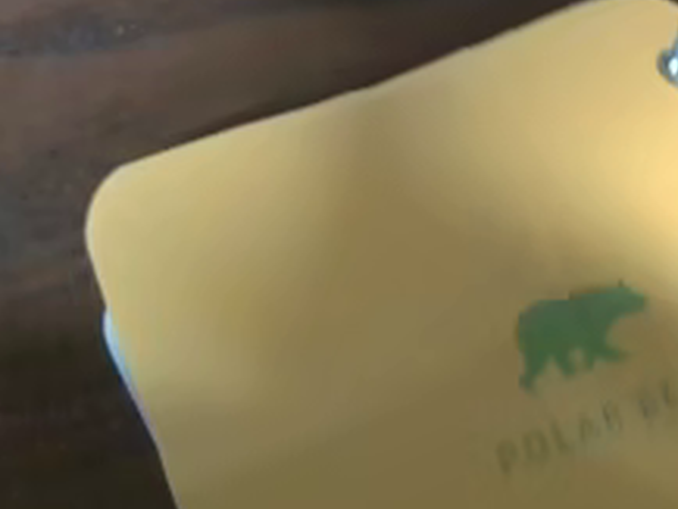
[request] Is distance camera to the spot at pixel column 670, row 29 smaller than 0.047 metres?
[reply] no
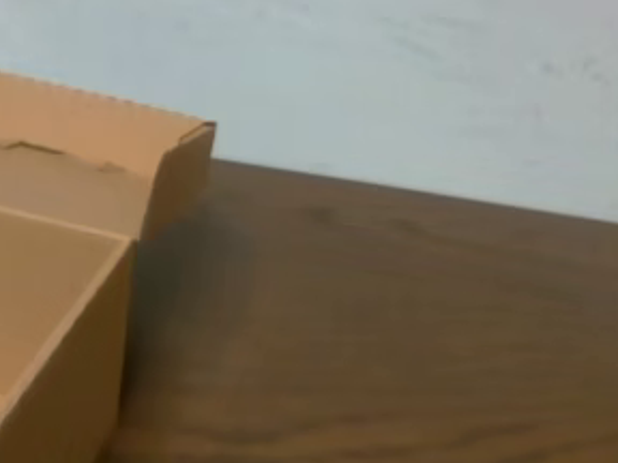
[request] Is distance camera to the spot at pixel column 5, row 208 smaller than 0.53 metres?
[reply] yes
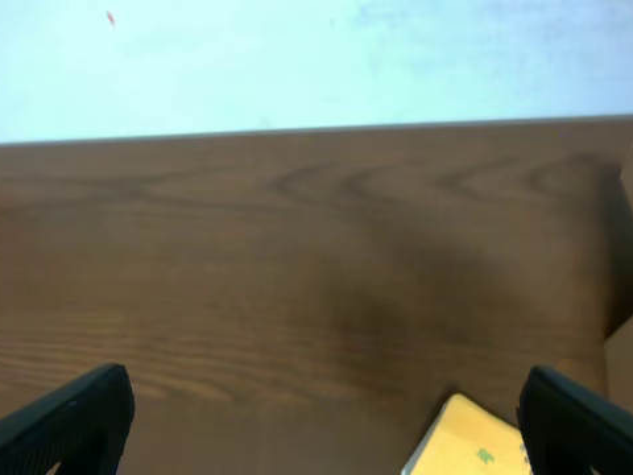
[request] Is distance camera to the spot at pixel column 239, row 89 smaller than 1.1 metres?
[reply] yes
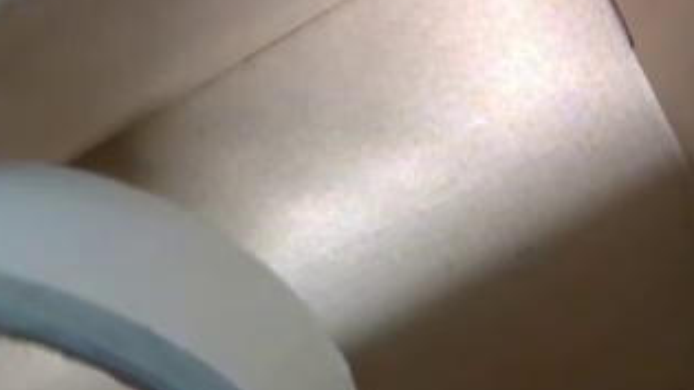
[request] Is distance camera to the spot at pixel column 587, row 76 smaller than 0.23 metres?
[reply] yes
